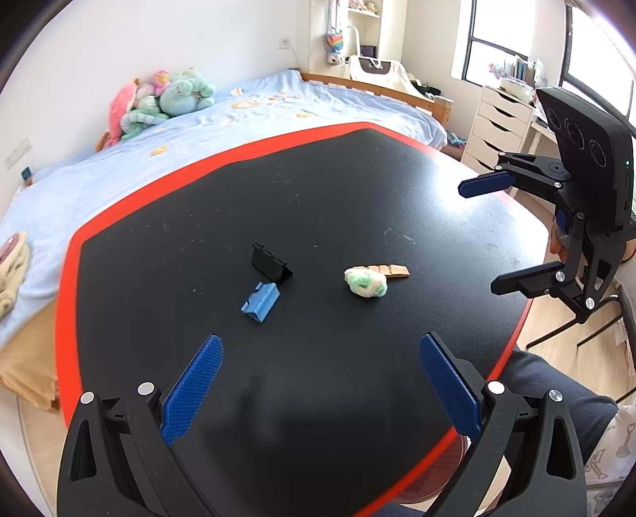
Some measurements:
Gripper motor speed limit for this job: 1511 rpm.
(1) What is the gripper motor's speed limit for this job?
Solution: The gripper motor's speed limit is 1511 rpm.
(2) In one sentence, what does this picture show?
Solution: It shows a robot gripper's view of a few small objects on a dark table in a bright bedroom.
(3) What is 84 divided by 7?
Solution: 12
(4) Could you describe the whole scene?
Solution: A black tabletop with a red-orange border stands in a bedroom, with a few small items near its middle and dark gripper jaws reaching in from the bottom edge. Behind it is a bed with pale blue bedding and a pile of plush toys, and a white drawer unit stands by the windows. Another dark robotic arm is on the right, near a seated person's leg.
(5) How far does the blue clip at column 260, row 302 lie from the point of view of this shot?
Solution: about 7.4 inches
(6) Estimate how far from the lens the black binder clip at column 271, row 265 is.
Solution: about 8.3 inches
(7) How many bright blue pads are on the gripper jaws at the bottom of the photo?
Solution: Two
